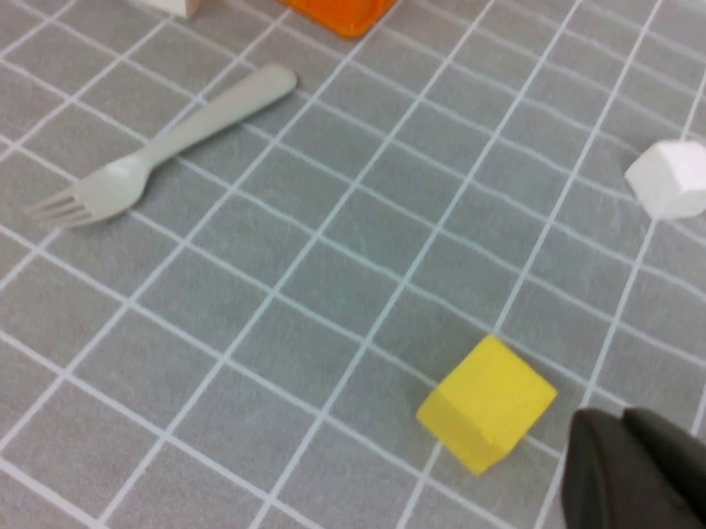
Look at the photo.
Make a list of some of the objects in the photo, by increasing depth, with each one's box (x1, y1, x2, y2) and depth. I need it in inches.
- yellow cube: [417, 335, 557, 474], 9.4 in
- white plastic fork: [26, 64, 297, 228], 11.6 in
- white cube: [625, 141, 706, 219], 13.0 in

